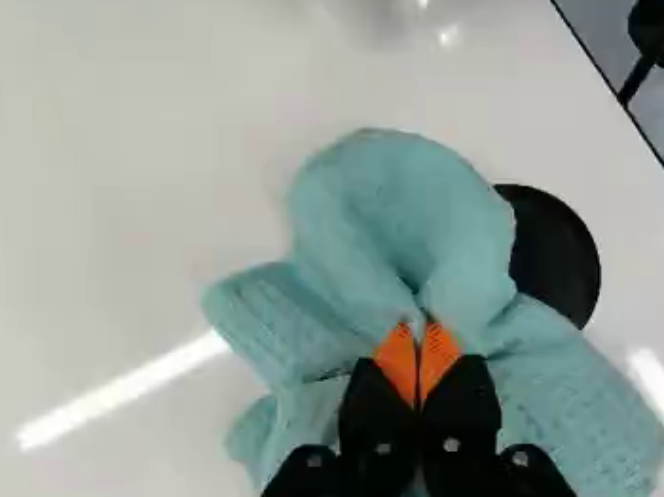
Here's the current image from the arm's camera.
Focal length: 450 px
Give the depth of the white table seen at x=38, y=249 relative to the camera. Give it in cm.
27.6cm
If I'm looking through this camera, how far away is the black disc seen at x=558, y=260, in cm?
21.1cm
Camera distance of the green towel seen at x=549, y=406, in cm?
16.6cm
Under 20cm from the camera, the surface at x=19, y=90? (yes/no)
No
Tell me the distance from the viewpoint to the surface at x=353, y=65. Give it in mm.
257mm
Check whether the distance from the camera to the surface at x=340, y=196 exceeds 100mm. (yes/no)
Yes
